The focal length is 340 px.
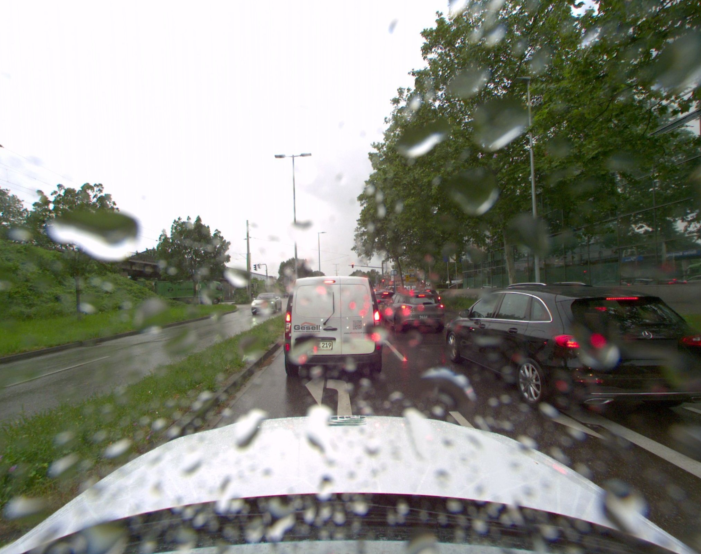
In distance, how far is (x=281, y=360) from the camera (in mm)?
5515

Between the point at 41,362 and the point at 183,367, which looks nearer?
the point at 183,367

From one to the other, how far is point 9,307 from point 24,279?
4.25 meters

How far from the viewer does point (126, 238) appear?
60.3 feet

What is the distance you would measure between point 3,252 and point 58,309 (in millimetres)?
10441

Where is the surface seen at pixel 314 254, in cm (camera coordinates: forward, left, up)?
(573, 63, 37)

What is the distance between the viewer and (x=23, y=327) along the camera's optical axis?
14.3 m

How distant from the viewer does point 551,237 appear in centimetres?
3555

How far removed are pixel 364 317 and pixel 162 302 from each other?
31055mm

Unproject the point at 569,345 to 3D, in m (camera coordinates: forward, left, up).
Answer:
(3.87, -2.43, -0.77)

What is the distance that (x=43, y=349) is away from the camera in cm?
1045

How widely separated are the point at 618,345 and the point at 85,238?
876 inches

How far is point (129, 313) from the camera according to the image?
22.6 metres

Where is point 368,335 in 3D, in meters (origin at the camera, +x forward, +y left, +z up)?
(5.71, -0.29, -0.99)

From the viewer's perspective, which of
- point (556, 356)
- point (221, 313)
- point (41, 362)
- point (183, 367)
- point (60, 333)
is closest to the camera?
point (556, 356)

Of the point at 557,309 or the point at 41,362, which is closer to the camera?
the point at 557,309

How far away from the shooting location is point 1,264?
20.9m

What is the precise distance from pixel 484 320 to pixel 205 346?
6.88 meters

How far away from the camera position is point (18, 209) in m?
63.1

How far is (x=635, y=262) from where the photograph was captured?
2182 centimetres

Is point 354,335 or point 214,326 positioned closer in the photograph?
point 354,335

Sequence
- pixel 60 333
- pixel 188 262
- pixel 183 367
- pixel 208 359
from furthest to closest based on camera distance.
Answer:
pixel 188 262, pixel 60 333, pixel 208 359, pixel 183 367

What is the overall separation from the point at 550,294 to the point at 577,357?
866 mm
